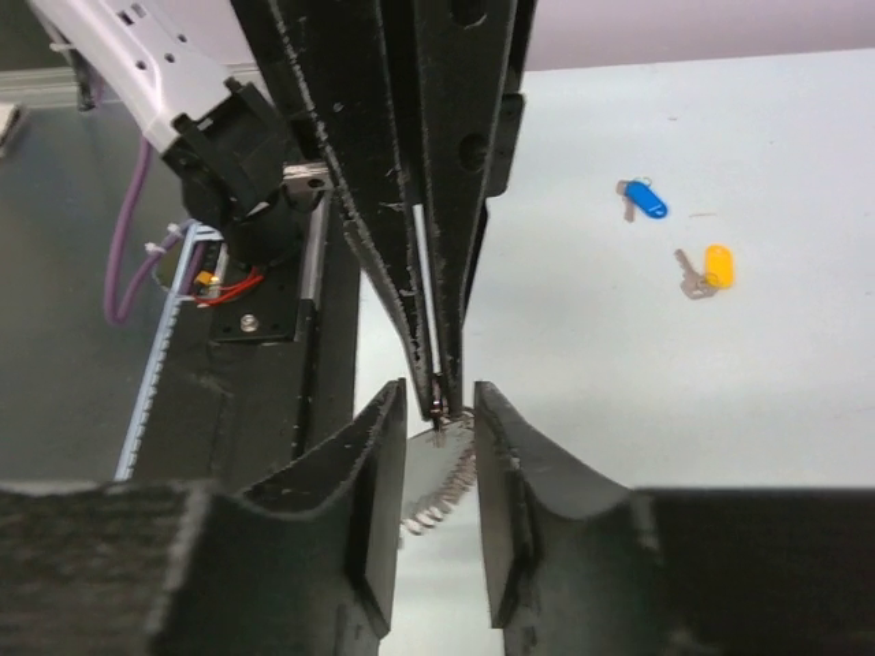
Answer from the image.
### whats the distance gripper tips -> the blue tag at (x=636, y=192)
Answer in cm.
41.8 centimeters

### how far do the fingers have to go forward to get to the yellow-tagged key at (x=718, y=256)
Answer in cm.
25.5 centimeters

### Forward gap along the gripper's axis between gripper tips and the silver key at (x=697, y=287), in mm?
225 millimeters

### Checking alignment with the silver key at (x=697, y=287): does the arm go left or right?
Right

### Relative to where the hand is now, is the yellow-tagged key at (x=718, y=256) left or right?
Right

